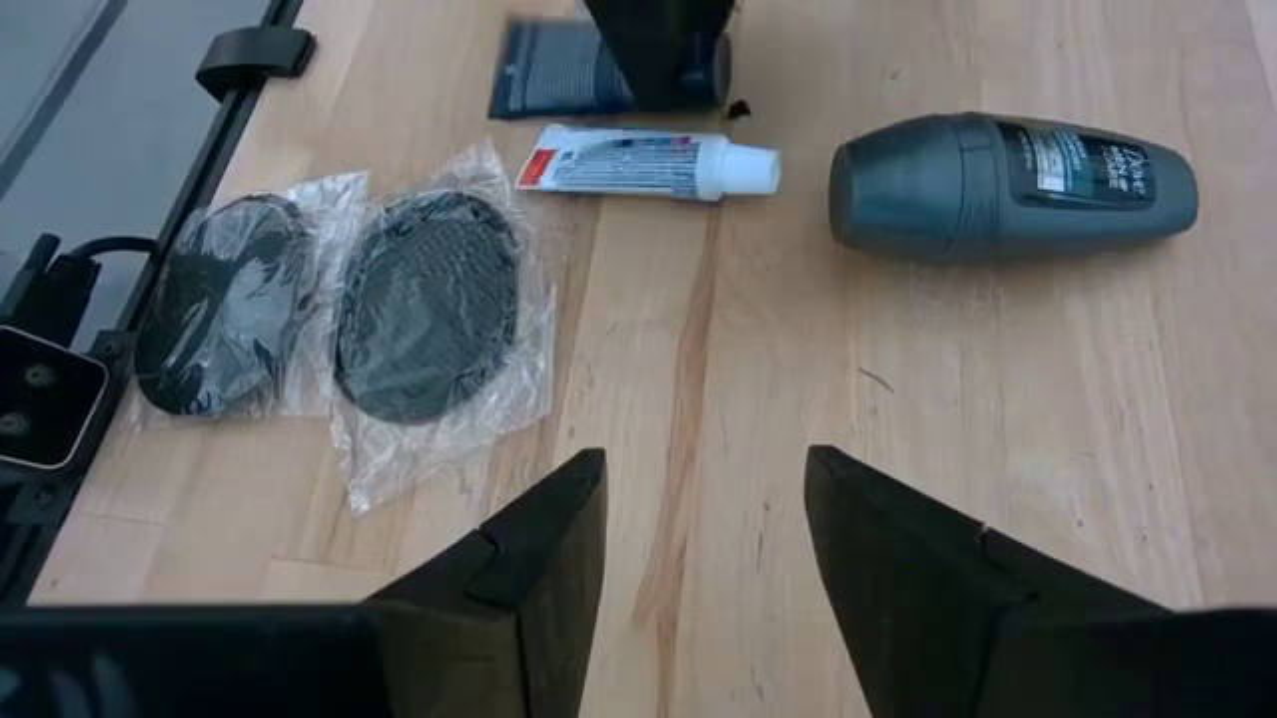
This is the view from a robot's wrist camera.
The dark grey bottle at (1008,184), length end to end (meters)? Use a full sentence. End to end, the dark grey bottle at (1008,184) spans about 0.110m.
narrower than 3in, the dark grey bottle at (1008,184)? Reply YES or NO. YES.
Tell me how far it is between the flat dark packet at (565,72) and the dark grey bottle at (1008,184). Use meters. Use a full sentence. The estimated distance from the dark grey bottle at (1008,184) to the flat dark packet at (565,72) is 0.175m.
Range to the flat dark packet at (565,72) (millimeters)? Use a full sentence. The flat dark packet at (565,72) sits 268mm from the camera.
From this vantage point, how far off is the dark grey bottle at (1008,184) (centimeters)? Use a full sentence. Relative to the camera, the dark grey bottle at (1008,184) sits at a depth of 18.7cm.
